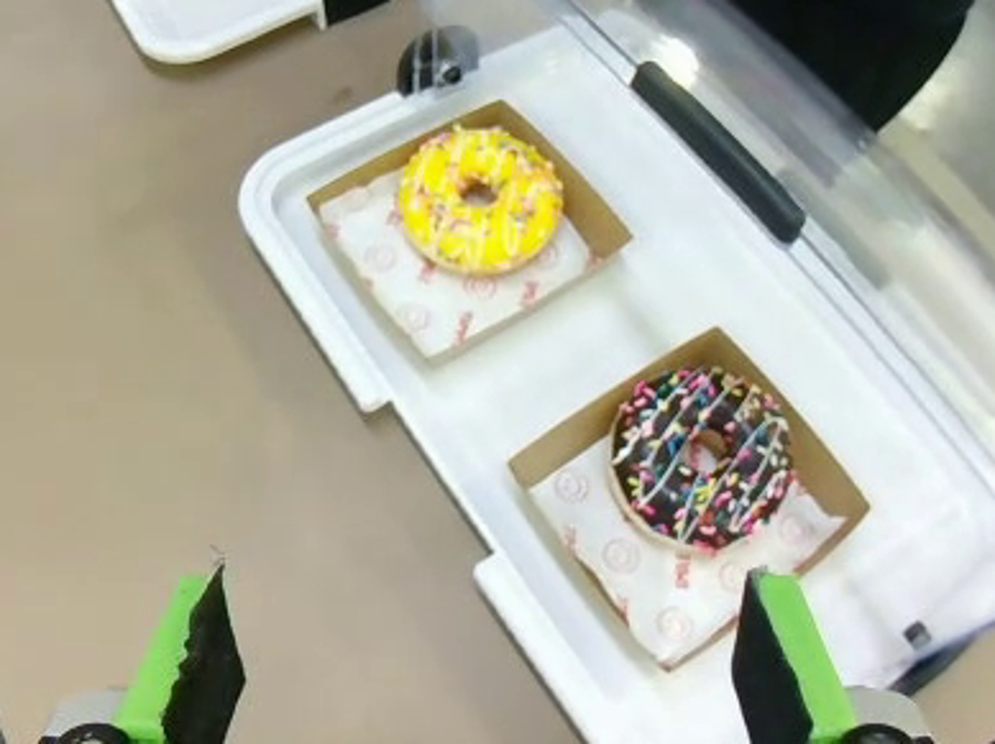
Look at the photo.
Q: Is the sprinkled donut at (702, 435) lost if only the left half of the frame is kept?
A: yes
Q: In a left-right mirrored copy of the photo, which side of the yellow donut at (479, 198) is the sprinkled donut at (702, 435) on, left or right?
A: left
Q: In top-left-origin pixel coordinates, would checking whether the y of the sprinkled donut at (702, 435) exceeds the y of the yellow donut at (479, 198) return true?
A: yes
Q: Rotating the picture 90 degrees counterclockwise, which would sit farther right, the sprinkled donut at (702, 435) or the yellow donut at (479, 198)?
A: the sprinkled donut
